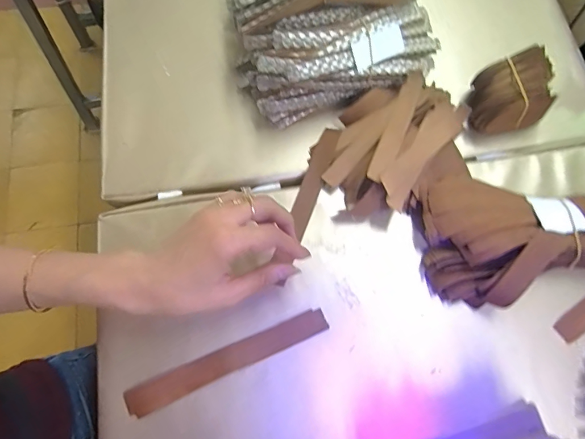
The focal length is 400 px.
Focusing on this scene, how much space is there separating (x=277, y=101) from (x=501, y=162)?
230mm

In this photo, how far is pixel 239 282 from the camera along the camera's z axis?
12.05 inches

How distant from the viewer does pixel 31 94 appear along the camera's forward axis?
118.9 centimetres

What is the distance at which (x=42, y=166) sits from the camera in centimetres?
112.9

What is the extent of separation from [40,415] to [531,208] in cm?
48.4

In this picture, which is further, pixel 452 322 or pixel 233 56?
pixel 233 56

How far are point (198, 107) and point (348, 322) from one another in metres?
0.27

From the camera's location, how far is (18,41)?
1231mm

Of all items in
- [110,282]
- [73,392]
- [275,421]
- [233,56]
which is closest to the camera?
[110,282]

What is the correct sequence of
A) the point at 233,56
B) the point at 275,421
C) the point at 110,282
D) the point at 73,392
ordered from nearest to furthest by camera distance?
1. the point at 110,282
2. the point at 275,421
3. the point at 73,392
4. the point at 233,56

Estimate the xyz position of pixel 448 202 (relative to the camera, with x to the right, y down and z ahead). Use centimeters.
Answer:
(13.5, -1.5, 34.6)

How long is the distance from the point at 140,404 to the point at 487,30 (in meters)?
0.52

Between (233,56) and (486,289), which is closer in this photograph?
(486,289)

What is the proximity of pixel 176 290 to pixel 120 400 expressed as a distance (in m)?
0.12

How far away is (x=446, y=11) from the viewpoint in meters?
0.45

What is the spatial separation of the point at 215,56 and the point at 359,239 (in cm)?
25.7

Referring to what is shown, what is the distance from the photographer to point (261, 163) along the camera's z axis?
40.0 centimetres

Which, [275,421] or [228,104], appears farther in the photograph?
[228,104]

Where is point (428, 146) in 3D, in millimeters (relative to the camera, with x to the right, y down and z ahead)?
(125, -67, 366)

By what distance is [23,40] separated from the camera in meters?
1.23

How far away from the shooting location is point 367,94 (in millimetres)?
387

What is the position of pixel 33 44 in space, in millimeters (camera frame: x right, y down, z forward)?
(-794, -537, 1224)

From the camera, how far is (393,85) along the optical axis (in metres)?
0.40
